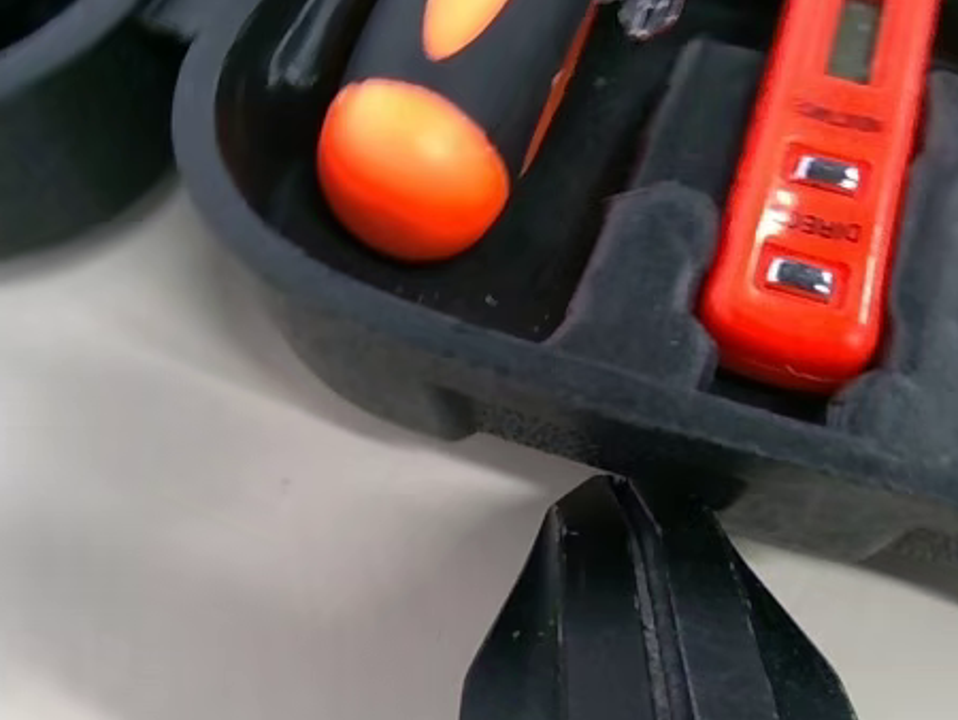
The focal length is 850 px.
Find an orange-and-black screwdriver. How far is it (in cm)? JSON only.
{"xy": [473, 39], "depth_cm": 9.6}
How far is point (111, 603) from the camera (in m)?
0.10
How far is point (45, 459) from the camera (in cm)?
10.0
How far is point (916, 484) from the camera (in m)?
0.07
